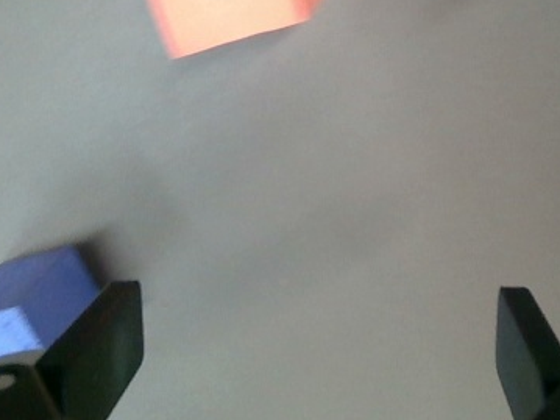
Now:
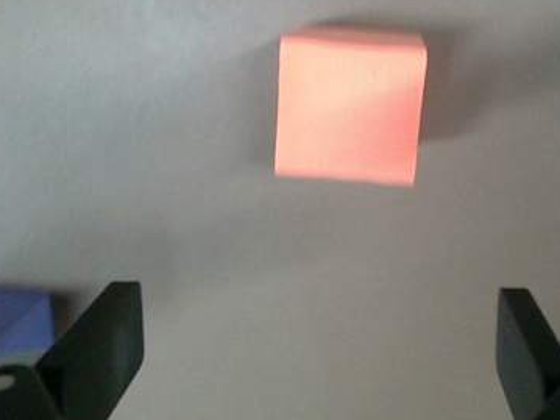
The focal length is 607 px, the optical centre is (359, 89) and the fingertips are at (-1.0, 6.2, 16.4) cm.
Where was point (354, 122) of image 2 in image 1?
out of view
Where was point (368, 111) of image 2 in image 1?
out of view
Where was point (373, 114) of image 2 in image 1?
out of view
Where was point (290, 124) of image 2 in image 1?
[172, 2]
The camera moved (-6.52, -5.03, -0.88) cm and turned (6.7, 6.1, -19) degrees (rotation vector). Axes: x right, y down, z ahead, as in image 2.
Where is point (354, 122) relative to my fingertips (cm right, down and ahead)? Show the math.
Same point in image 1: out of view, so can't triangulate
Depth by eye ≈ 26.0 cm
Right of the camera = (x - centre x) · depth / focal length = (354 - 359) · 26.0 / 607 = -0.2 cm
Down from the camera = (y - centre y) · depth / focal length = (122 - 89) · 26.0 / 607 = 1.4 cm
Offset = (right, down, depth) - fingertips = (-0.2, 1.4, 26.0) - (-1.0, 6.2, 16.4) = (0.8, -4.8, 9.6) cm
Between the fingers? no
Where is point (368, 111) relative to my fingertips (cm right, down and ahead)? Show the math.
Same point in image 1: out of view, so can't triangulate
Depth by eye ≈ 25.8 cm
Right of the camera = (x - centre x) · depth / focal length = (368 - 359) · 25.8 / 607 = 0.4 cm
Down from the camera = (y - centre y) · depth / focal length = (111 - 89) · 25.8 / 607 = 0.9 cm
Offset = (right, down, depth) - fingertips = (0.4, 0.9, 25.8) - (-1.0, 6.2, 16.4) = (1.4, -5.3, 9.4) cm
Between the fingers? no
